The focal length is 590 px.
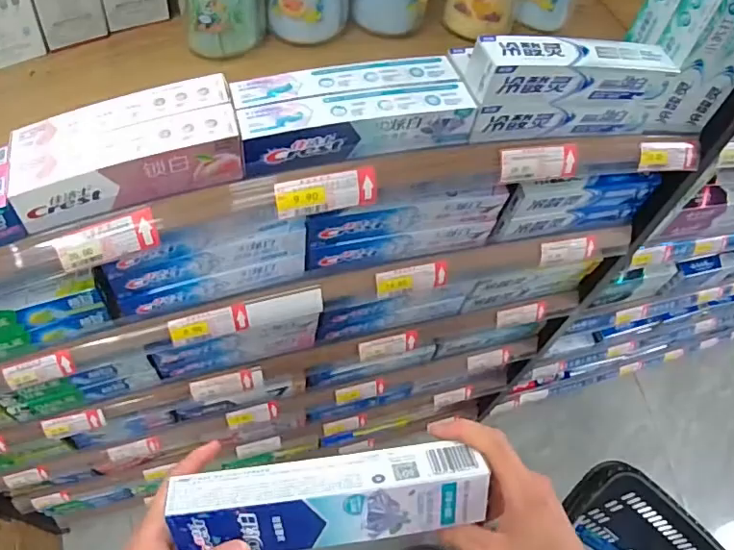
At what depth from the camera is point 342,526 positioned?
14.31 inches

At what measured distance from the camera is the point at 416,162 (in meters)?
0.59

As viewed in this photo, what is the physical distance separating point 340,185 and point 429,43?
0.22 m

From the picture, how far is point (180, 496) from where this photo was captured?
0.36m

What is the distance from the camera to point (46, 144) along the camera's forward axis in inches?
17.66

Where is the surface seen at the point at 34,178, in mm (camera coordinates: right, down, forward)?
(-273, -91, 434)

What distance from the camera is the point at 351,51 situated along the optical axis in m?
0.61

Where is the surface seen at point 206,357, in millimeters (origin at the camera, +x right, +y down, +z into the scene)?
(-219, 108, 784)

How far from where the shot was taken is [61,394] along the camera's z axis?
0.74m

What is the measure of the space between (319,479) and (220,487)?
0.07 meters

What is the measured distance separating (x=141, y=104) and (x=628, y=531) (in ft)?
4.97

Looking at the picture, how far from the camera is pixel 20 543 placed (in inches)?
42.88

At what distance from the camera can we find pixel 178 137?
0.46m

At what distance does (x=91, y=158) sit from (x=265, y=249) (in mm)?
231

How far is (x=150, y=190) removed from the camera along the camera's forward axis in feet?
1.59

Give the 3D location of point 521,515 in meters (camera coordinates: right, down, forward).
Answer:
(0.104, 0.158, 0.362)
